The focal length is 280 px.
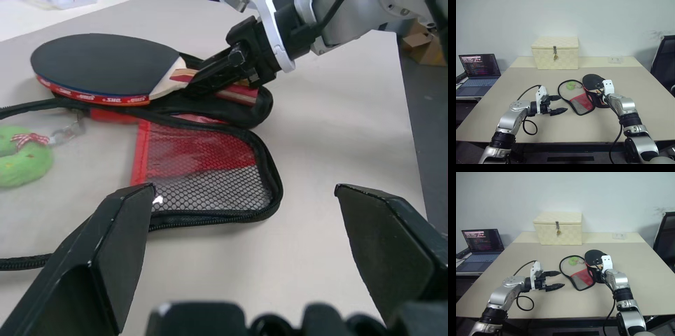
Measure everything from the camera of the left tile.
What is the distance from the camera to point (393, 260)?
0.230 feet

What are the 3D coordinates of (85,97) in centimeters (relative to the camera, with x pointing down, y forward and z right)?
(-7.1, 26.4, -13.5)

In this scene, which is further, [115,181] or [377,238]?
[115,181]

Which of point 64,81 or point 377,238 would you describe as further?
point 64,81

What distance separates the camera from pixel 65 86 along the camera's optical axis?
10.38 inches

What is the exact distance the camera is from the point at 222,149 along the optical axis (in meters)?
0.27

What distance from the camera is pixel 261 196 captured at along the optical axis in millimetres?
234

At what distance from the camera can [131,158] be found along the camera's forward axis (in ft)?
0.84

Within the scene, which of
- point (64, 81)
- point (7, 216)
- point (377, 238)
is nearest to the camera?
point (377, 238)

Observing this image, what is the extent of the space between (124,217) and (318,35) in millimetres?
243

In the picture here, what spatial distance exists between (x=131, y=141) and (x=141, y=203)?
202 mm

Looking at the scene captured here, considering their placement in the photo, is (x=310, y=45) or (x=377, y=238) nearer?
(x=377, y=238)

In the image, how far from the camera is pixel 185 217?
20.6 cm

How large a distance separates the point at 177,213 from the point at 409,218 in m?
0.16

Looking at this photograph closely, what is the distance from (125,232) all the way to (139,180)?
163 mm

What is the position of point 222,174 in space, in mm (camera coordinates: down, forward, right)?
(4, 247, -3)

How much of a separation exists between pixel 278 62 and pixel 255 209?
0.457 feet

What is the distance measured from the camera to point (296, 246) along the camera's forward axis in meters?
0.21

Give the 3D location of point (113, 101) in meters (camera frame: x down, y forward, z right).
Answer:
(-0.067, 0.266, -0.109)

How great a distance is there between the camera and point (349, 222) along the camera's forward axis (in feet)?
0.31

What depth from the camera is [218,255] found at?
198 mm

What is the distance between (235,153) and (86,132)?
152 mm

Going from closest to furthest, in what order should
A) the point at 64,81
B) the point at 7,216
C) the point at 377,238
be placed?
1. the point at 377,238
2. the point at 7,216
3. the point at 64,81
